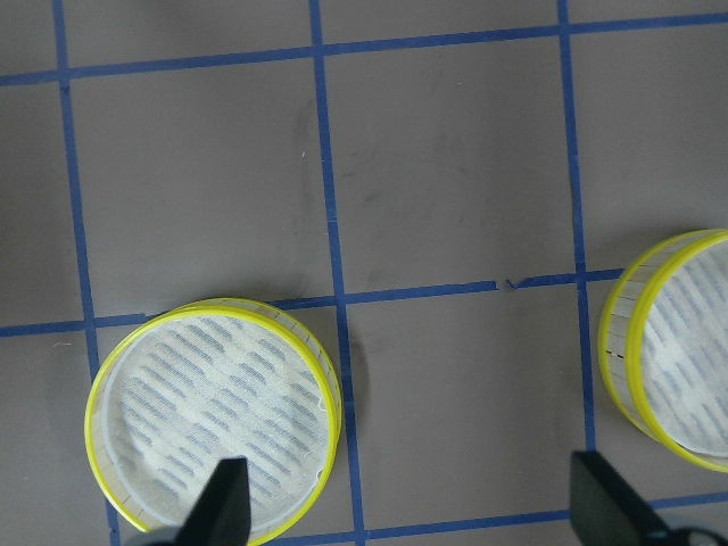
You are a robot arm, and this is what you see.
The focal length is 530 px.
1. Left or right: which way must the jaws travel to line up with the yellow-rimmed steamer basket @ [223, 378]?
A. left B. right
A
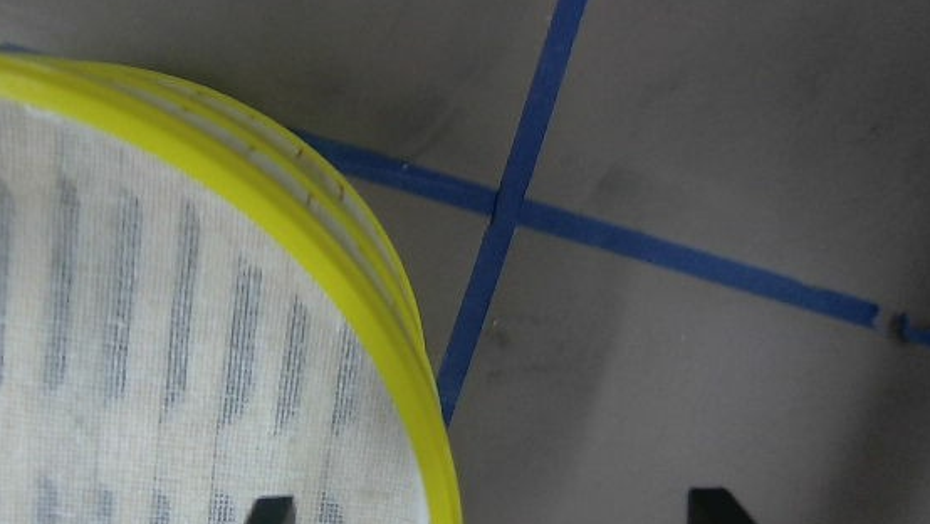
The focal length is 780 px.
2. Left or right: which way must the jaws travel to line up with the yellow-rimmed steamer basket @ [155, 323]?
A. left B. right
A
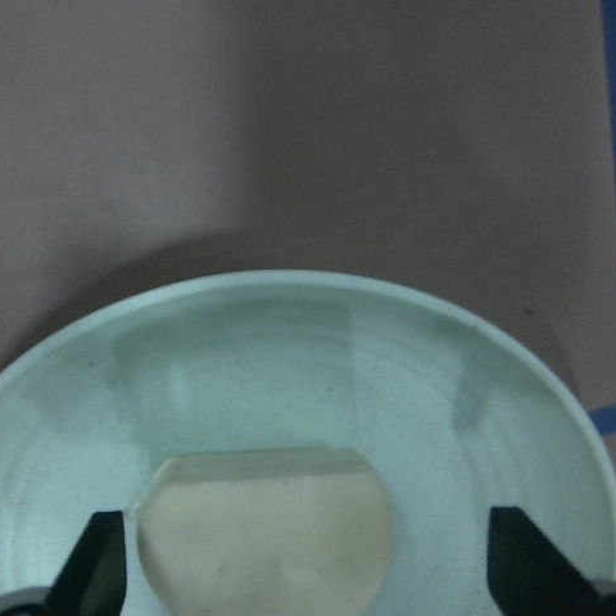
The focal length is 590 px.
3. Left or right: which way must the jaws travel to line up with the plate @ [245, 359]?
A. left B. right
A
